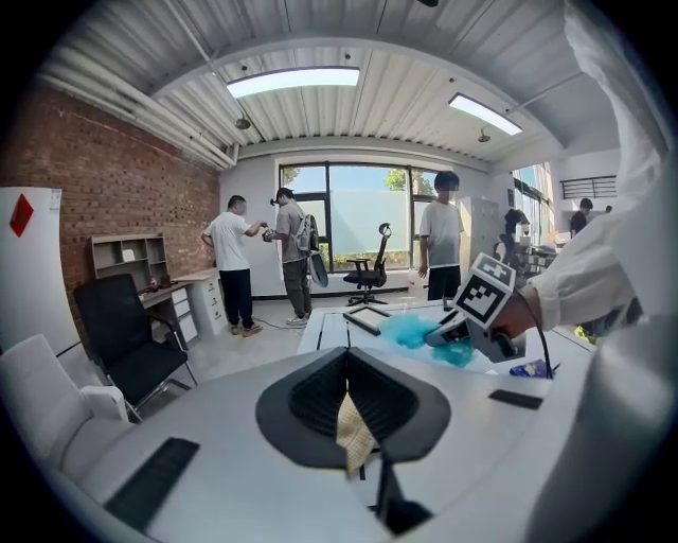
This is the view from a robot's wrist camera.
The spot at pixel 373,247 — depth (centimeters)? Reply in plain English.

From where the picture was taken, the spot at pixel 373,247 is about 321.3 cm away.

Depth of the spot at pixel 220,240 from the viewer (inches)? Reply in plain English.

From the viewpoint of this photo, the spot at pixel 220,240 is 57.7 in away.

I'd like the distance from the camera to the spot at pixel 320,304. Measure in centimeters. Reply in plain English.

The z-distance from the camera to the spot at pixel 320,304 is 262.8 cm.

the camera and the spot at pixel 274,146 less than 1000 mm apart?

No.

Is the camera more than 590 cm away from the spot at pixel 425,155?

No.

